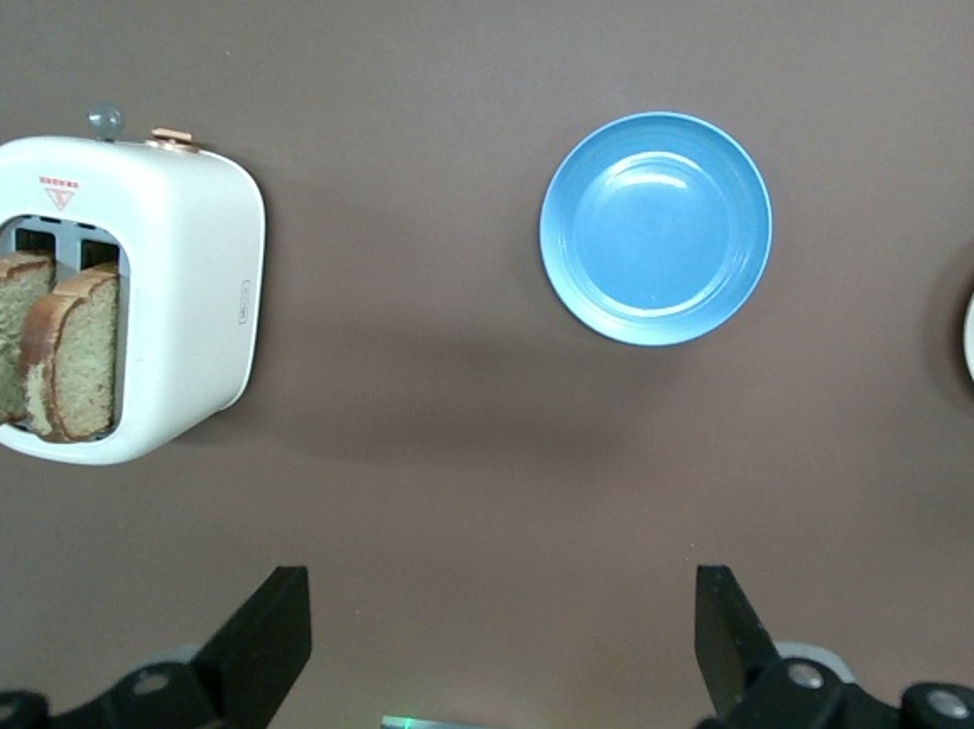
<question>From the viewpoint of someone looking back toward the camera, is the slice at 70,333 on their left or right?</question>
<answer>right</answer>
<question>When the gripper slides sideways to push the white toaster at 162,206, which side of the gripper leads, left or right, from the camera's view?</question>
<answer>left</answer>
